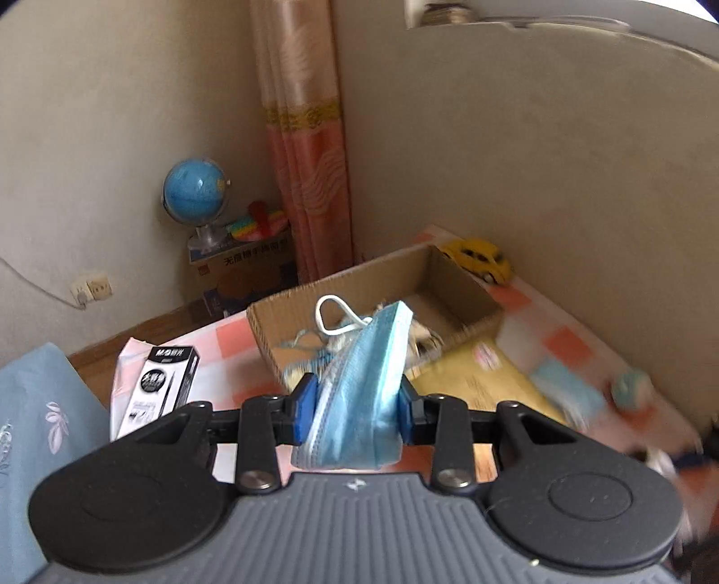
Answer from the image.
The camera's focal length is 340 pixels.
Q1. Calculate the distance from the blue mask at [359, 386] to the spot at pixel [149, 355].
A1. It's about 34.4 cm.

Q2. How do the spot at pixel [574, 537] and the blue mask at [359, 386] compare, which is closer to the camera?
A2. The spot at pixel [574, 537], by the look of it.

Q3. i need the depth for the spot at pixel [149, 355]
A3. It's about 35.3 cm away.

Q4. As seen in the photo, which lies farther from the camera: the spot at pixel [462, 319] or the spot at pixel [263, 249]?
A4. Probably the spot at pixel [263, 249].

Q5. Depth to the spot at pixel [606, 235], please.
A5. The camera is 30.2 cm from the spot at pixel [606, 235].

